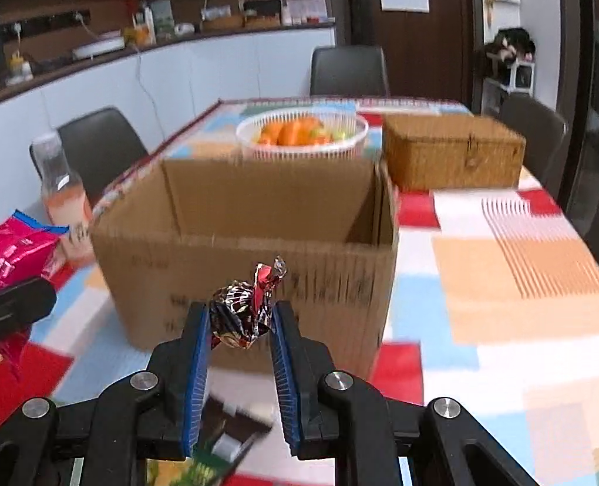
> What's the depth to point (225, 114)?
Close to 1067 mm.
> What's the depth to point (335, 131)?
Close to 766 mm.
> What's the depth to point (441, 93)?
Close to 2258 mm.
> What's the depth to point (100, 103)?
Close to 1213 mm.
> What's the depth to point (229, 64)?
Close to 1896 mm.
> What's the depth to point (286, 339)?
Close to 97 mm.
